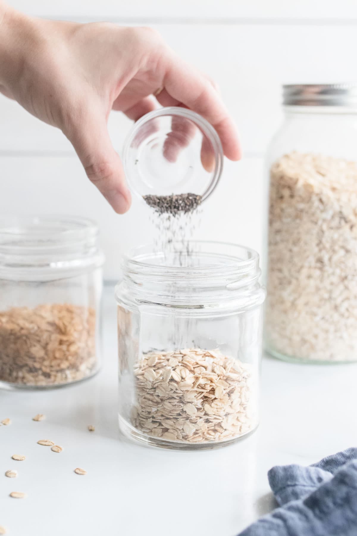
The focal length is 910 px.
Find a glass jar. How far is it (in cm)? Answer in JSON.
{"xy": [189, 344], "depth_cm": 52.2}
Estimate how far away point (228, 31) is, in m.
0.737
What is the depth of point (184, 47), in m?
0.742
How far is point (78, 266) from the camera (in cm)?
61.1
